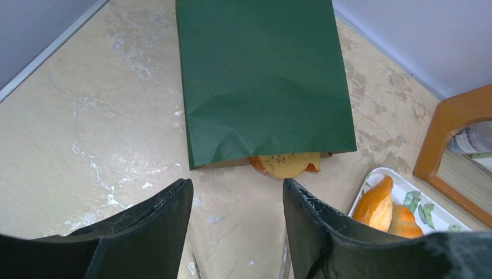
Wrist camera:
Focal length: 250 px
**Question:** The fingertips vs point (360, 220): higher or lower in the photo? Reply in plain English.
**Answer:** In the photo, the fingertips appear higher than point (360, 220).

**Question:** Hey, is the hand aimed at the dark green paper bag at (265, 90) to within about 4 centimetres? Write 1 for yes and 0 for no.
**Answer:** 0

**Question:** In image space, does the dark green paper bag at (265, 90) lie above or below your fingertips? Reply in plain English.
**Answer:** The dark green paper bag at (265, 90) appears above the fingertips in the frame.

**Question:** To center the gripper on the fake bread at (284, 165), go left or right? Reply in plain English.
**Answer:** It's right for the fake bread at (284, 165).

